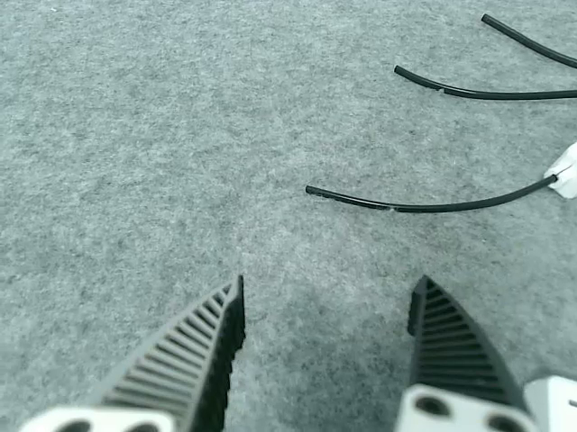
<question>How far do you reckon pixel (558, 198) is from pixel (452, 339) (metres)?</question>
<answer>0.166 metres</answer>
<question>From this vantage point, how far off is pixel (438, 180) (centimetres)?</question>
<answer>22.8 centimetres</answer>
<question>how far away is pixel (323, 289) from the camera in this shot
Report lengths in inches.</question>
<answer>7.6 inches</answer>
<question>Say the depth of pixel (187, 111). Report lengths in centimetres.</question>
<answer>26.2 centimetres</answer>
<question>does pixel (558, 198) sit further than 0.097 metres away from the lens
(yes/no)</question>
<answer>yes</answer>
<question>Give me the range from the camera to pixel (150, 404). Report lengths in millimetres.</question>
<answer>77 millimetres</answer>
